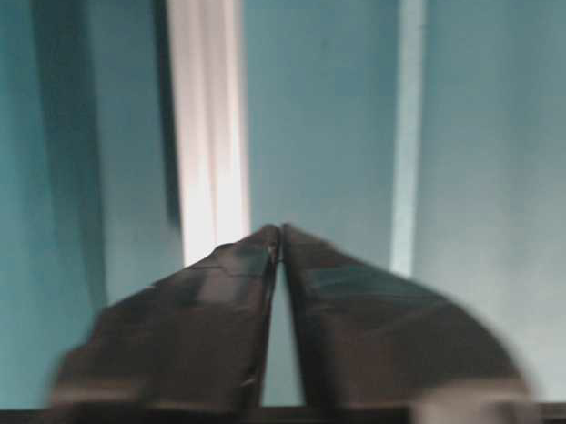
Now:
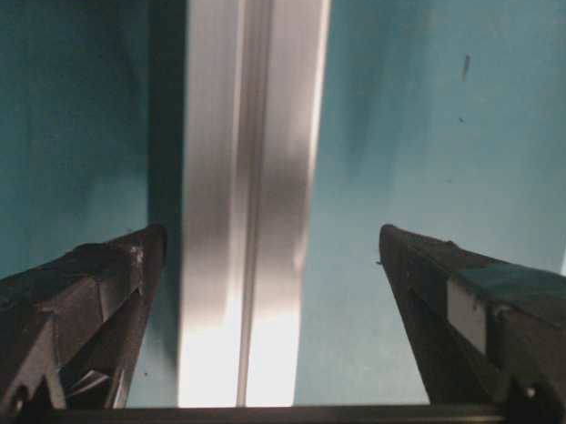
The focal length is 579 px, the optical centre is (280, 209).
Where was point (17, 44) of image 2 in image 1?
[94, 51]
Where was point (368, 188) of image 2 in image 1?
[288, 116]
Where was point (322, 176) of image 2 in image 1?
[262, 111]
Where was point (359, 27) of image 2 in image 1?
[274, 29]
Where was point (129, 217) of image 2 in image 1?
[158, 143]
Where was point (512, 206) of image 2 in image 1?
[368, 121]
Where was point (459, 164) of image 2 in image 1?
[335, 99]
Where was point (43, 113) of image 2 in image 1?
[108, 88]
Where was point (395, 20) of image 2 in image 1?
[292, 24]
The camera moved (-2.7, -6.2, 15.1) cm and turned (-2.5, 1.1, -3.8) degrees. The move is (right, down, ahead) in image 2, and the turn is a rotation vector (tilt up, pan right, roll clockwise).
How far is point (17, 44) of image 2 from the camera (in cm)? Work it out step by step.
In image 1: (94, 51)
Lens distortion: small
Without the rotation = (94, 51) rotated by (2.5, -1.1, 3.8) degrees = (91, 10)
Parallax in x = 91 - 17 = 74 px
Pixels from centre = 91 - 280 = -189 px
Depth = (focal length * move right - pixels from centre * move ahead) / parallax = (579 * (-2.7) - (-189) * 15.1) / 74 = (-1563.3 - (-2853.9)) / 74 = 1290.6 / 74 = 17.4 cm
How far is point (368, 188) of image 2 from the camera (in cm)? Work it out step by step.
In image 1: (288, 116)
Lens distortion: small
Without the rotation = (288, 116) rotated by (2.5, -1.1, 3.8) degrees = (284, 90)
Parallax in y = 90 - 188 = -98 px
Pixels from centre = 90 - 209 = -119 px
Depth = (focal length * move down - pixels from centre * move ahead) / parallax = (579 * (-6.2) - (-119) * 15.1) / (-98) = (-3589.8 - (-1796.9)) / (-98) = -1792.9 / (-98) = 18.3 cm
